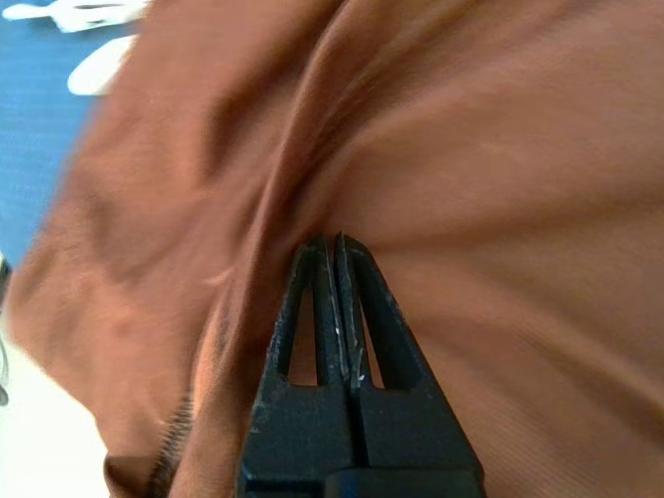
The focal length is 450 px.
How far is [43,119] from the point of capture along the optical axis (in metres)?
0.229

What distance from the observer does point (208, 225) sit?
0.130 metres

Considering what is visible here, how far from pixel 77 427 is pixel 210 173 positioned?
1.290 m

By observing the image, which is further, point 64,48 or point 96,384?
point 64,48

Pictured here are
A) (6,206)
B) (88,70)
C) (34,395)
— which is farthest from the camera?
(34,395)

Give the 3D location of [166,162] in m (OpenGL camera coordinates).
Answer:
(-0.051, 0.027, -0.131)

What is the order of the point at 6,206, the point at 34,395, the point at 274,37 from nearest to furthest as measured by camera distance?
1. the point at 274,37
2. the point at 6,206
3. the point at 34,395

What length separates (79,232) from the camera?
0.138 metres

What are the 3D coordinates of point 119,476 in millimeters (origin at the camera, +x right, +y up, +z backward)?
(-74, -79, -146)

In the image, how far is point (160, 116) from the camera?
12.9 centimetres

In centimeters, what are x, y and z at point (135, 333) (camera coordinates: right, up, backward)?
(-6.4, -2.7, -13.8)

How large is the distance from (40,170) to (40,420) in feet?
4.122

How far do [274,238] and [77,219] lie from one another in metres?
0.071

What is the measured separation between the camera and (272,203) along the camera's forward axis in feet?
0.374

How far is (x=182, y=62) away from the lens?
126mm

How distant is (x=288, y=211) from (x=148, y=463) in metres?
0.099

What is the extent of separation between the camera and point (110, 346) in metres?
0.146

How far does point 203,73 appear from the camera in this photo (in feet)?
0.402

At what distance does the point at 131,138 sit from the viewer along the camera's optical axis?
134 mm

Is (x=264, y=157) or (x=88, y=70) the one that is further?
(x=88, y=70)

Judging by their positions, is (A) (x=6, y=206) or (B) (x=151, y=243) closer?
(B) (x=151, y=243)

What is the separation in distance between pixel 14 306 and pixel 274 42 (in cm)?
13.4

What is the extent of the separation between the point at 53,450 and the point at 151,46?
139.0cm
